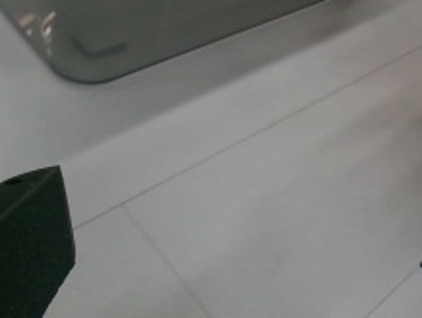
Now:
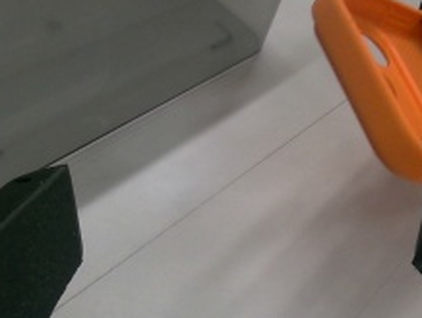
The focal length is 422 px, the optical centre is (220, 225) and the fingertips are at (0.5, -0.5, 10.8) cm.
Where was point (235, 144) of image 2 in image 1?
[346, 56]
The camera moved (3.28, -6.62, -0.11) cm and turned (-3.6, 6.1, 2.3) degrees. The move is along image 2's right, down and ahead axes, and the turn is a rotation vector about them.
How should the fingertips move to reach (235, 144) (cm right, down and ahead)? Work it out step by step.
Same point in image 1: (346, 56)
Lens distortion: small
Corrected for the turn = (346, 56) rotated by (3.6, -6.1, -2.3) degrees = (294, 25)
Disparity in y = 25 − 144 = -119 px
Pixels from centre = 25 − 225 = -200 px
Depth = (focal length × move down − pixels from centre × move ahead) / disparity = (422 × (-6.62) − (-200) × (-0.11)) / (-119) = (-2793.64 − 22) / (-119) = -2815.64 / (-119) = 23.7 cm
Right of the camera = (x − centre x) × depth / focal length = (235 − 220) × 23.7 / 422 = 0.8 cm
Down from the camera = (y − centre y) × depth / focal length = (144 − 225) × 23.7 / 422 = -4.5 cm
Offset = (right, down, depth) − fingertips = (0.8, -4.5, 23.7) − (0.5, -0.5, 10.8) = (0.3, -4.0, 12.9) cm
Between the fingers? no
